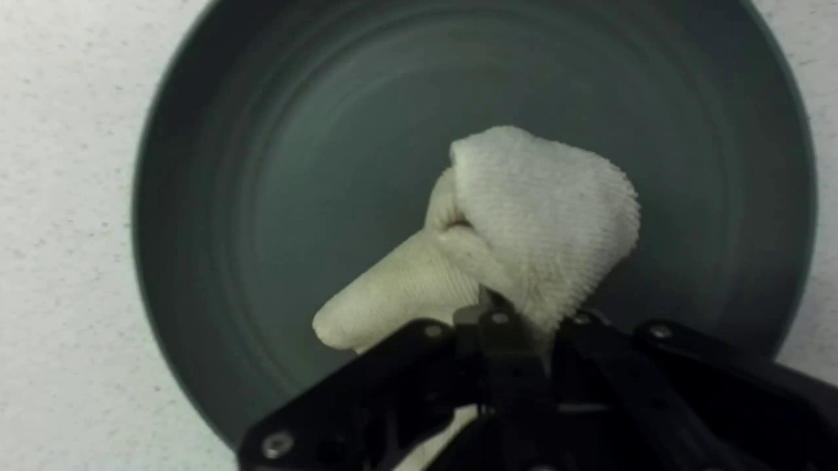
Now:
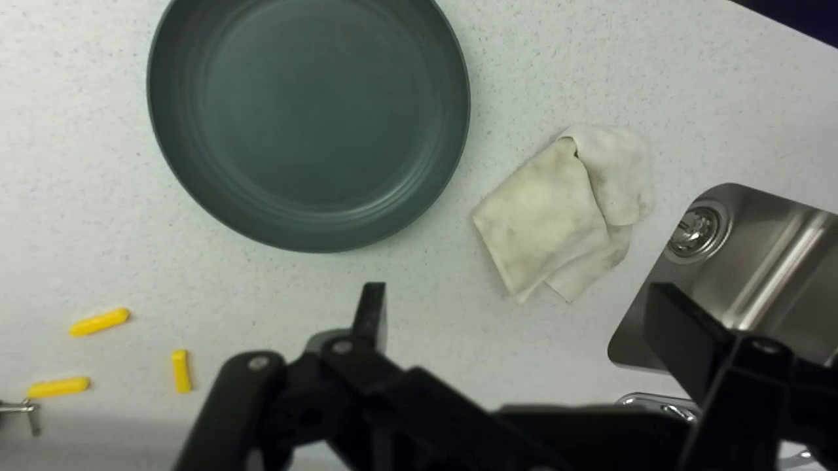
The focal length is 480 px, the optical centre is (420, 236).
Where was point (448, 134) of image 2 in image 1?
[728, 234]
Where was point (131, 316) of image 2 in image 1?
out of view
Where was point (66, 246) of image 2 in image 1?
out of view
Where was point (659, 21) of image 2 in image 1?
out of view
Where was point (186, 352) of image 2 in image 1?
out of view
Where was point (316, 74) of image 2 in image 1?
[426, 181]
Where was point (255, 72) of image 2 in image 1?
[318, 206]
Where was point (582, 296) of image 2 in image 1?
out of view
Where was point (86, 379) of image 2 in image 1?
out of view
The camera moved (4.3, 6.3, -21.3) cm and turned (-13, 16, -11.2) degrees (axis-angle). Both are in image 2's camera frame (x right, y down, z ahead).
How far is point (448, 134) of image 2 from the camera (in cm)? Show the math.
In image 1: (728, 234)
Lens distortion: small
With the camera's turn undone = (728, 234) rotated by (13, -16, 11.2) degrees = (572, 172)
Parallax in x = 572 - 448 = 124 px
Pixels from centre = 572 - 420 = 152 px
Depth = (focal length * move right - pixels from centre * move ahead) / parallax = (480 * 4.3 - 152 * (-21.3)) / 124 = (2064 - (-3237.6)) / 124 = 5301.6 / 124 = 42.8 cm
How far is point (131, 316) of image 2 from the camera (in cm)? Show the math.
In image 1: out of view, so can't triangulate
Depth ≈ 48.9 cm
